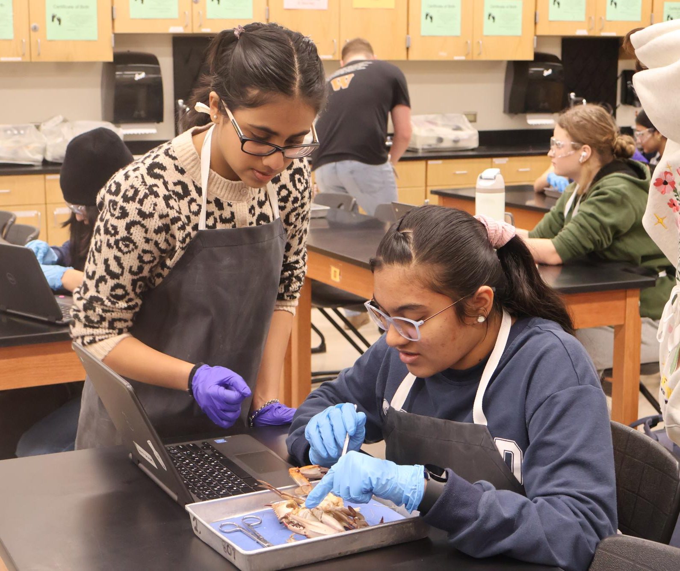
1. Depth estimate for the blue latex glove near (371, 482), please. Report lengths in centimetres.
I'd estimate 189.1 centimetres.
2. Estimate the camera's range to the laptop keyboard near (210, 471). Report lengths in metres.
It's roughly 2.145 metres from the lens.
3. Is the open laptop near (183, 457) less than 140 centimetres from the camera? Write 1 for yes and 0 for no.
0
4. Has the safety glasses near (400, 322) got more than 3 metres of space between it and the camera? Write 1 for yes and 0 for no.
0
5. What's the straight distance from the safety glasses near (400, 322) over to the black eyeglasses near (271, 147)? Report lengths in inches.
Around 14.8 inches.
